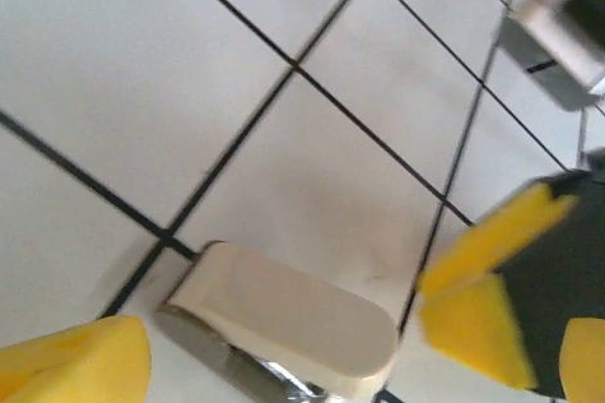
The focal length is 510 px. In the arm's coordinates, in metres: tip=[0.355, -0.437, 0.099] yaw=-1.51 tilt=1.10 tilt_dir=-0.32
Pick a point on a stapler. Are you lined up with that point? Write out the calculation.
Stapler: at (288, 325)
Where the gripper would land, going straight down: (189, 381)
Gap right in the image ~ 0.010 m
Gap up in the image ~ 0.010 m
Image right, in the arm's axes = (cos(yaw), sin(yaw)) = (cos(-1.51), sin(-1.51)) = (0.061, -0.998)
Image up, in the arm's axes = (-sin(yaw), cos(yaw)) = (0.998, 0.061)
Move = gap right * image right + gap up * image up = 0.010 * (0.061, -0.998) + 0.010 * (0.998, 0.061) = (0.011, -0.009) m
Goal = tip + move = (0.355, -0.437) + (0.011, -0.009) = (0.366, -0.446) m
Distance to move = sqrt(0.011**2 + (-0.009)**2) = 0.014 m
Lined up (within 0.02 m)? 0.014 < 0.02, so yes
